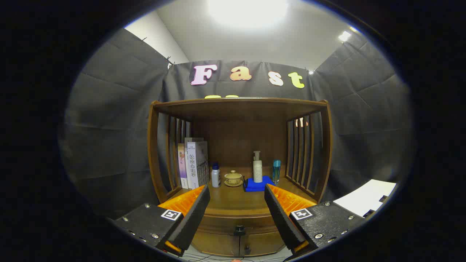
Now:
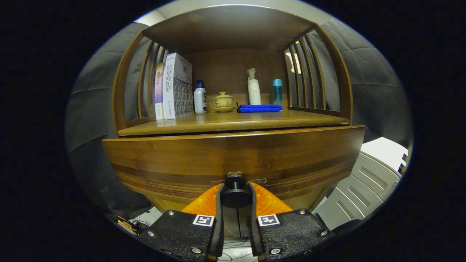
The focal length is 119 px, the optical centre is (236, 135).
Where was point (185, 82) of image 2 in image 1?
[203, 162]
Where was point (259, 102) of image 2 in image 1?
[261, 179]
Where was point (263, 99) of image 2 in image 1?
[265, 173]
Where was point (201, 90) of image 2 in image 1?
[217, 171]
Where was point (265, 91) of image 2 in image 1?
[267, 164]
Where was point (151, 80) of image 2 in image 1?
[175, 157]
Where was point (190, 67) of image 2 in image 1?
[206, 145]
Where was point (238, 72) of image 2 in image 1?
[246, 144]
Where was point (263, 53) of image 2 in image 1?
[269, 126]
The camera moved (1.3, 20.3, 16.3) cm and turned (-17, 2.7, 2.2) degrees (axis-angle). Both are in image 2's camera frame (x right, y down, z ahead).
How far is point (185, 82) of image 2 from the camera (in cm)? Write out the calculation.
Match in image 1: (203, 162)
Lens distortion: too large to triangulate
Depth ≈ 35.2 cm
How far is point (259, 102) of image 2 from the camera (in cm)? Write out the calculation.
Match in image 1: (261, 179)
Lens distortion: too large to triangulate
Depth ≈ 41.4 cm
